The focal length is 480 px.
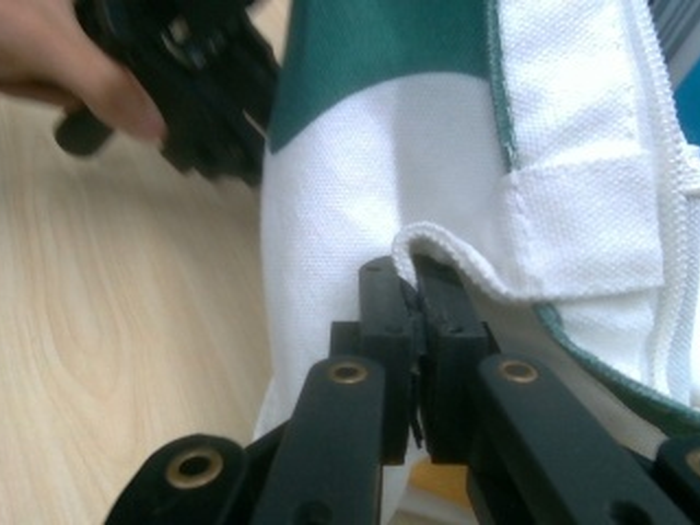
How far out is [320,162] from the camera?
0.126 m

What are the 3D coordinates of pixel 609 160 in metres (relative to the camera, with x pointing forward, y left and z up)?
(0.089, -0.049, 0.019)

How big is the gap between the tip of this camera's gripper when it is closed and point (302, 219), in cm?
3.4

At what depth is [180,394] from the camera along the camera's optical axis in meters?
0.203

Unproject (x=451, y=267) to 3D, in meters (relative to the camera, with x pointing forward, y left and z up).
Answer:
(0.104, -0.022, -0.001)

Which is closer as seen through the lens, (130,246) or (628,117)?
(628,117)

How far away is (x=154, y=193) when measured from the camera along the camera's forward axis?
0.262 metres

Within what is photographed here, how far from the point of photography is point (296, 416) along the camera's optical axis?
0.062 meters

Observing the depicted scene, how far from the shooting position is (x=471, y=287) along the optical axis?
10.0cm

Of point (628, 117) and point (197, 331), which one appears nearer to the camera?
point (628, 117)

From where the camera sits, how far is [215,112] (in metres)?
0.180

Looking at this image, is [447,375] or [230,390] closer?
[447,375]

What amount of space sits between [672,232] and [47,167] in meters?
0.294

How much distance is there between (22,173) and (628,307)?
0.966ft

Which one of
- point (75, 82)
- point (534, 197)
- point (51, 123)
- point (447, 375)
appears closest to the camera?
point (447, 375)

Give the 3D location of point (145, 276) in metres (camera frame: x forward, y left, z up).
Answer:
(0.233, 0.100, -0.007)

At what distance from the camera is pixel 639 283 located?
0.088 meters

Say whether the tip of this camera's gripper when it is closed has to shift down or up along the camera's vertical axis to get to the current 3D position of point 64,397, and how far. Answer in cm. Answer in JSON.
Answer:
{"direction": "down", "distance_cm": 4.7}

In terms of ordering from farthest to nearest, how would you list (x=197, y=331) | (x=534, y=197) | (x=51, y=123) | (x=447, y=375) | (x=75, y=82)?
(x=51, y=123), (x=197, y=331), (x=75, y=82), (x=534, y=197), (x=447, y=375)

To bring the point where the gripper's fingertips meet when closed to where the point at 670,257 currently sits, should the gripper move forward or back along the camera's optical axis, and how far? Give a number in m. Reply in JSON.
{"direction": "back", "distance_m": 0.023}

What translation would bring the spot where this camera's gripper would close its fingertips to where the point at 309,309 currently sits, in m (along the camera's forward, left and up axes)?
(0.014, 0.021, -0.004)

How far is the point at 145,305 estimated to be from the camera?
0.225 meters

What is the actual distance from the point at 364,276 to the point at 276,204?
0.051 m

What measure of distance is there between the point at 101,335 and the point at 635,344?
0.682 ft

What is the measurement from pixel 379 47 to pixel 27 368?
19.3 cm

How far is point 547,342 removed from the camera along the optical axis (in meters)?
0.094

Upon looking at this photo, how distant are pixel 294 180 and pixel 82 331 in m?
0.144
